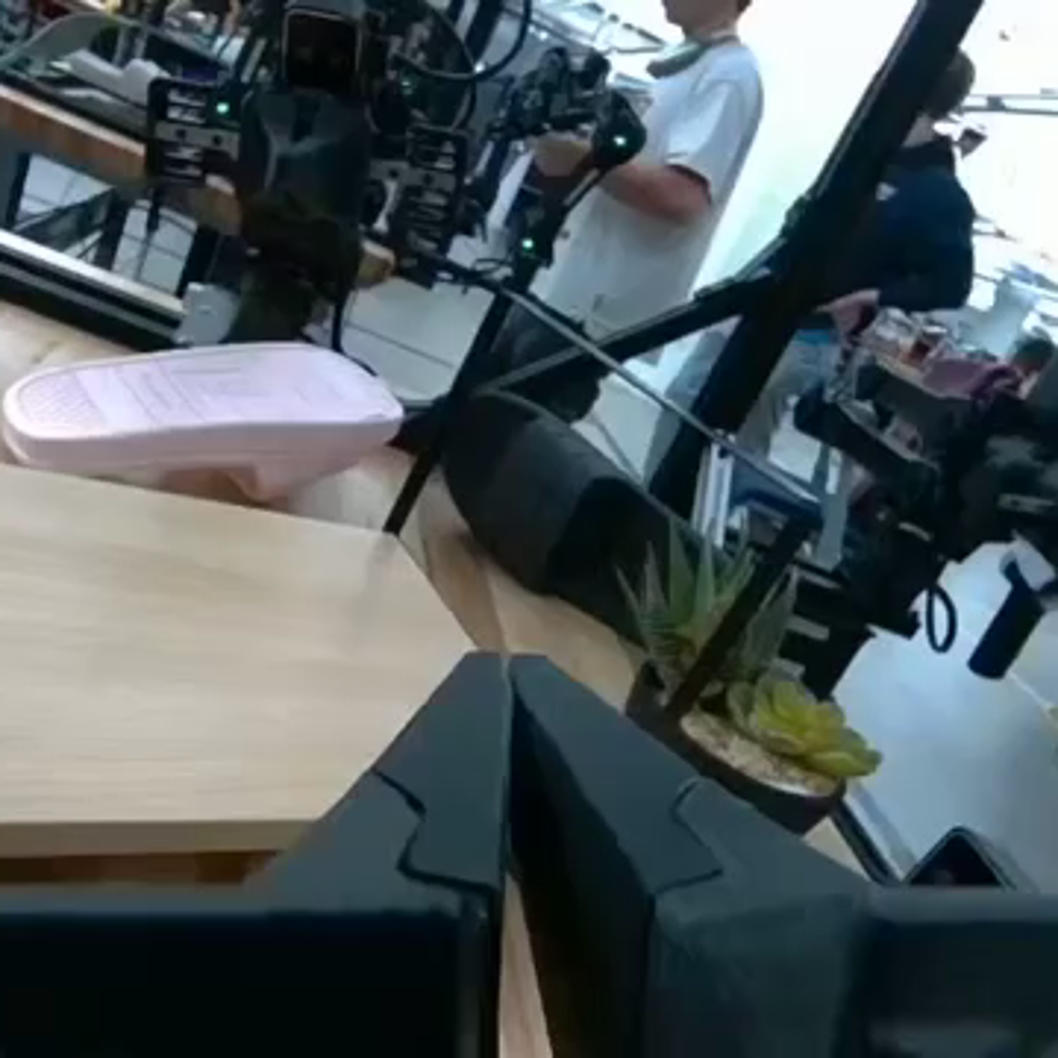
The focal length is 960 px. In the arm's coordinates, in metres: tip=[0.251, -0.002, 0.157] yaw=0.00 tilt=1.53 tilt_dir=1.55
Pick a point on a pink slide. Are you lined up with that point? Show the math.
Pink slide: pixel (268, 412)
Going straight down, the gripper lands: below the picture
Offset right in the picture ≈ -0.064 m
Offset up in the picture ≈ 0.429 m
Picture right, in the arm's axes = (cos(yaw), sin(yaw)) = (cos(0.00), sin(0.00)) = (1.000, 0.000)
Picture up, in the arm's axes = (-sin(yaw), cos(yaw)) = (0.000, 1.000)
Move = offset right · picture right + offset up · picture up = -0.064 · (1.000, 0.000) + 0.429 · (0.000, 1.000) = (-0.064, 0.429) m
Target = tip + move = (0.251, -0.002) + (-0.064, 0.429) = (0.187, 0.427) m
Length of the move = √((-0.064)² + 0.429²) = 0.434 m
Lined up (within 0.02 m)? 0.434 ≥ 0.02, so no
